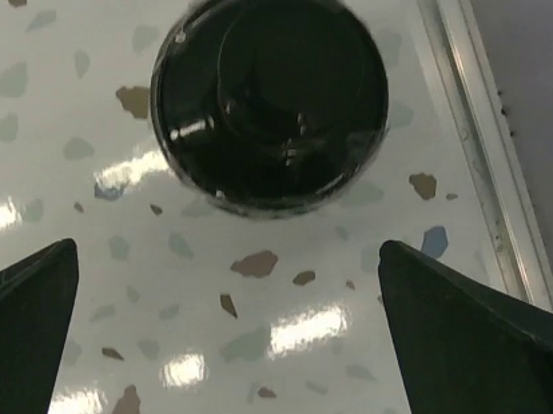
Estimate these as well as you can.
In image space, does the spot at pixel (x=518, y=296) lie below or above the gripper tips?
In the frame, the spot at pixel (x=518, y=296) is below the gripper tips.

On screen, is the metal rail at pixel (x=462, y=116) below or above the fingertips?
In the image, the metal rail at pixel (x=462, y=116) is above the fingertips.

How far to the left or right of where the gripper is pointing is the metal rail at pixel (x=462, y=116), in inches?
From here, 4 in to the right.

